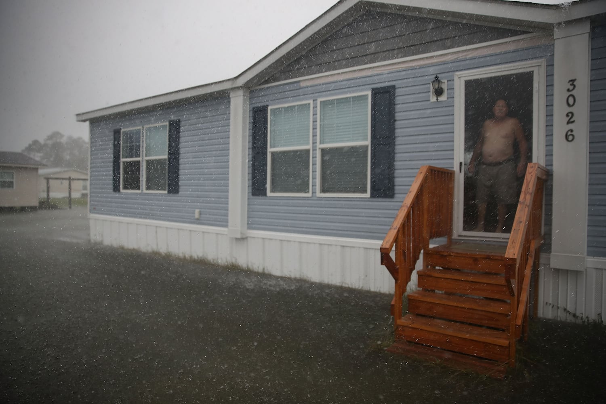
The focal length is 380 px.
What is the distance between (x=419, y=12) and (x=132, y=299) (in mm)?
5447

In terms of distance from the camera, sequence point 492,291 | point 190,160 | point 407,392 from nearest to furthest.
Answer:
point 407,392
point 492,291
point 190,160

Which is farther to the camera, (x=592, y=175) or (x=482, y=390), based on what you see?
(x=592, y=175)

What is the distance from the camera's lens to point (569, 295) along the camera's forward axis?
4.25 m

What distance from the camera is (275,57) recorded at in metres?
6.39

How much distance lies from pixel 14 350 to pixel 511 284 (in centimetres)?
426

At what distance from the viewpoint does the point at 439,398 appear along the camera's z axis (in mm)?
2715

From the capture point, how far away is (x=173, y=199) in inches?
332

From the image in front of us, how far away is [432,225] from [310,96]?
10.4 ft

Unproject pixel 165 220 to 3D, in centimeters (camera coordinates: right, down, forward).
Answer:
(-306, 41, 855)

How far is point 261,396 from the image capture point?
2.73 metres

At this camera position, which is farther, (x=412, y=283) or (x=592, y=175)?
(x=412, y=283)

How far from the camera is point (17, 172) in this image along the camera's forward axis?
1692 centimetres

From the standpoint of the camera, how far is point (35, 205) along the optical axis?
62.5ft

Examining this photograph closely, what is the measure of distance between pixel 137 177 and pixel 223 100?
3310mm

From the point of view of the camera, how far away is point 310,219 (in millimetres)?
6289

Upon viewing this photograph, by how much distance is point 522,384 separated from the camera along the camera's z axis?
289 cm

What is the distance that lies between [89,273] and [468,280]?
236 inches

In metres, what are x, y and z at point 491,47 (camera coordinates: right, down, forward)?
(2.35, -1.93, 4.78)

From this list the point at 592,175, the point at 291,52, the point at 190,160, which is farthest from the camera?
the point at 190,160

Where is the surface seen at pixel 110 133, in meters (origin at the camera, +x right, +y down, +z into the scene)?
(-5.01, -1.79, 9.95)

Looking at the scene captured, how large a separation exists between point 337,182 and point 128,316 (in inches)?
136

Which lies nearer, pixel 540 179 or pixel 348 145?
pixel 540 179
